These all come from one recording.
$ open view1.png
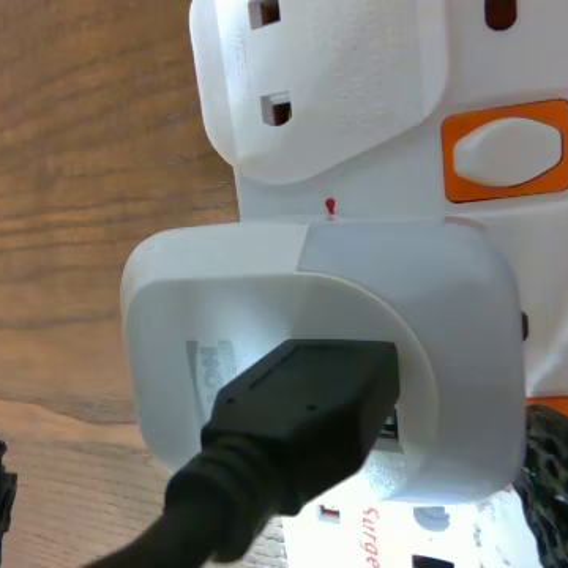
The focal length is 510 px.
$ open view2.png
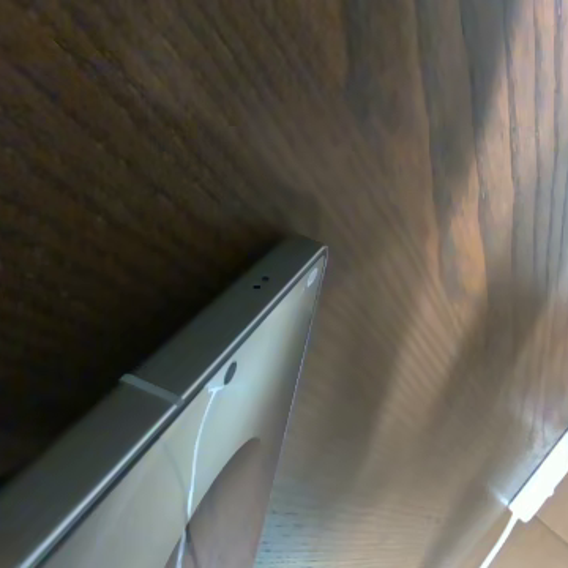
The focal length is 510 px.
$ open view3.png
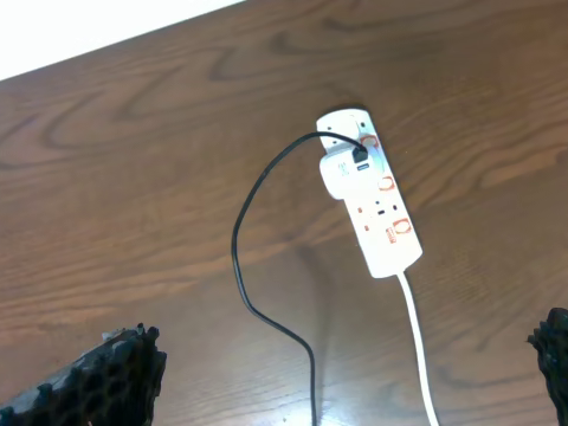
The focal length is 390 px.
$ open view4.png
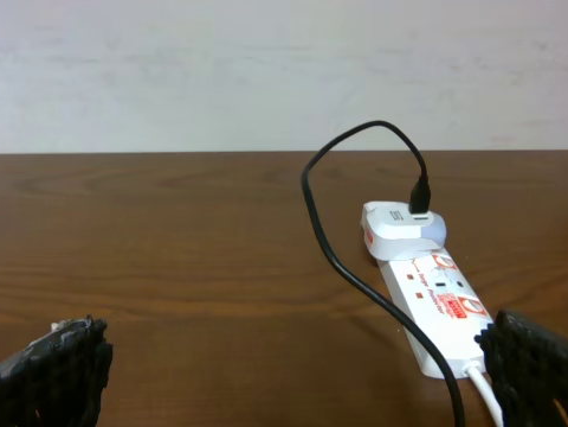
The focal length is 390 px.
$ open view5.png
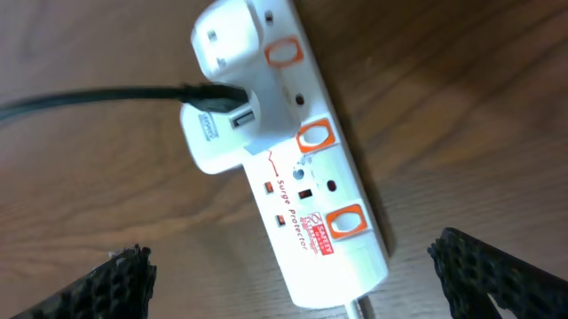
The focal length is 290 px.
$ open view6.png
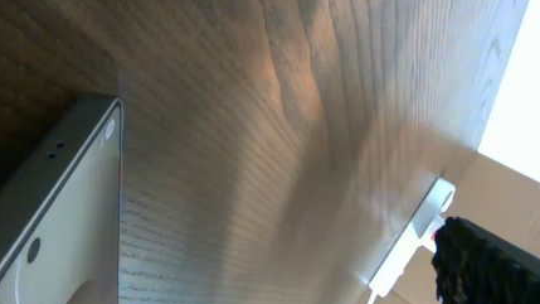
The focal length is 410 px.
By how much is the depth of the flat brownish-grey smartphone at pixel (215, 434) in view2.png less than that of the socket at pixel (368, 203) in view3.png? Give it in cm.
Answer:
36.7 centimeters
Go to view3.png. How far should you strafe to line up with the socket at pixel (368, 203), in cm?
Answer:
right by 3.6 centimeters
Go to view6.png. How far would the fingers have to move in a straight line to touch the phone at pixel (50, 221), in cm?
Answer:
~4.3 centimeters
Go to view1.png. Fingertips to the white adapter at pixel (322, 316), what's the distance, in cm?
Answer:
~4.0 centimeters
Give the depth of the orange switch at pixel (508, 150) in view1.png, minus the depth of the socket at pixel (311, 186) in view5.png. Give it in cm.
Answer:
-8.6 centimeters
